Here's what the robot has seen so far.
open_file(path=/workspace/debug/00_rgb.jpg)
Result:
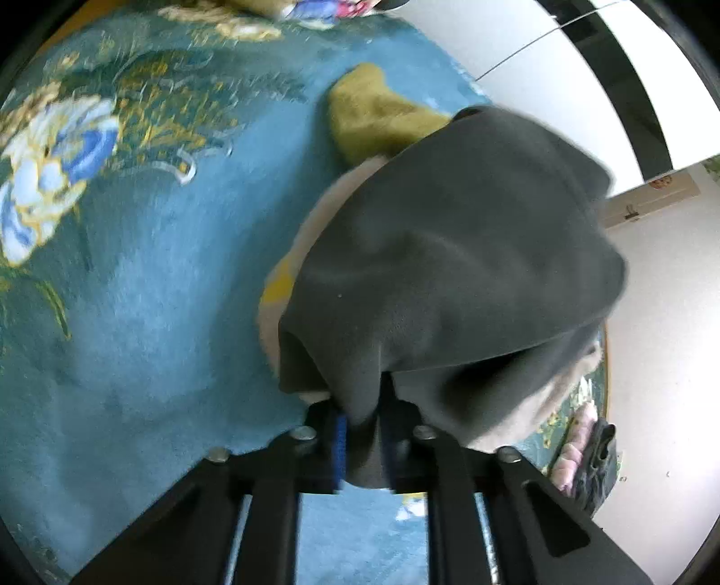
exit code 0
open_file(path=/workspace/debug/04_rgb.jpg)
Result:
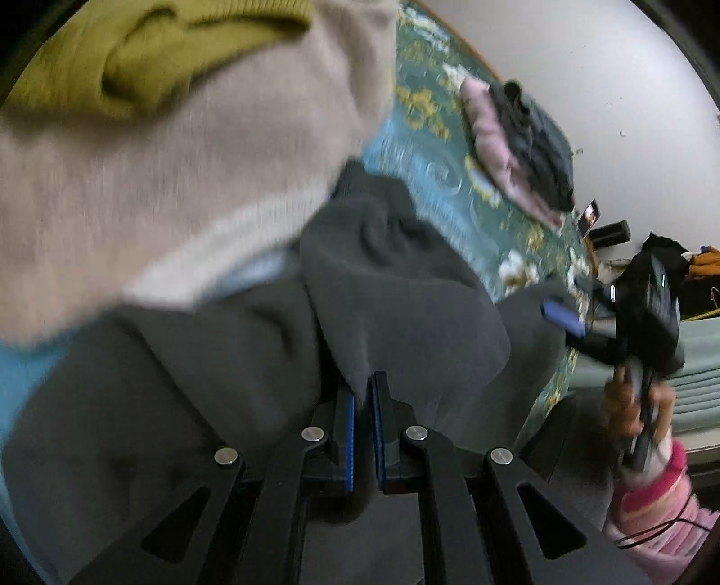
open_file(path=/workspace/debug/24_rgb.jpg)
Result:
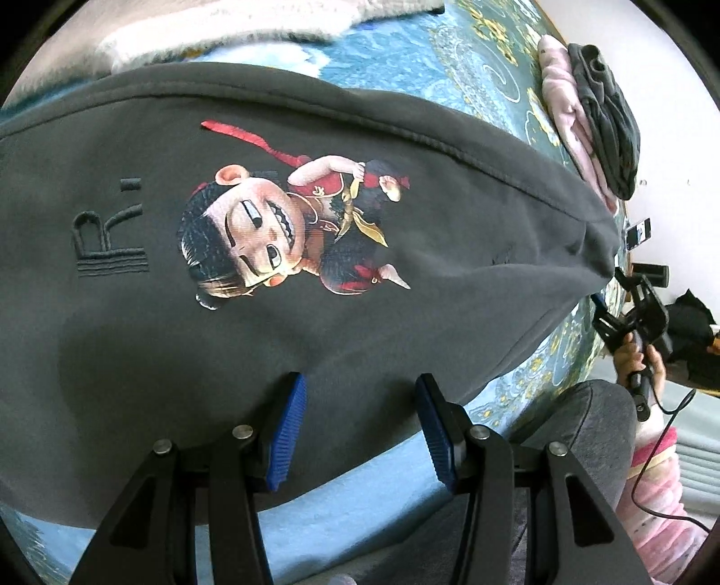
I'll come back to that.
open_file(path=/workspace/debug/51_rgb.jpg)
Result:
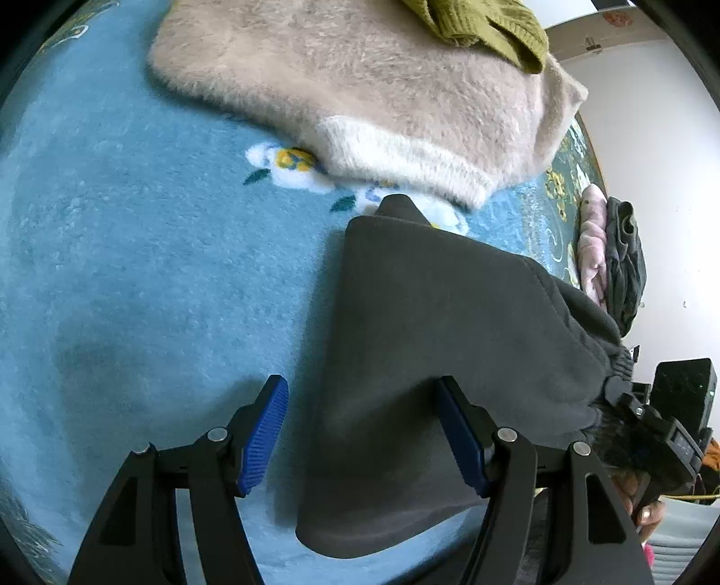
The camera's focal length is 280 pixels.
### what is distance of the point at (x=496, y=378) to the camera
approx. 12.5cm

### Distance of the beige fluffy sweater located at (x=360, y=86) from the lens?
approx. 13.6cm

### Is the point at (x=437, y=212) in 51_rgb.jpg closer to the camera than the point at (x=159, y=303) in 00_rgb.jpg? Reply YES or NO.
NO

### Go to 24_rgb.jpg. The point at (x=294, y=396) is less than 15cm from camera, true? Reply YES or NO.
YES

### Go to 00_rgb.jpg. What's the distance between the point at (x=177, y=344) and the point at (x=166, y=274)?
approx. 4.5cm

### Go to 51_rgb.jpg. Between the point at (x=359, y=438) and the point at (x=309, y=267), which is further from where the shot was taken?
the point at (x=309, y=267)

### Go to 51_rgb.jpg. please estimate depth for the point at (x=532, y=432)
approx. 12.7cm

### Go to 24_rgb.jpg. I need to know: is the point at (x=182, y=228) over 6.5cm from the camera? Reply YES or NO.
YES

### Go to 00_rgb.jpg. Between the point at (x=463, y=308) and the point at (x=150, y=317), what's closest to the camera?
the point at (x=463, y=308)

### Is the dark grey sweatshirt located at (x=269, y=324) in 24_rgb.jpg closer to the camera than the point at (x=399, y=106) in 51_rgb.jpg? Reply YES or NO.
YES

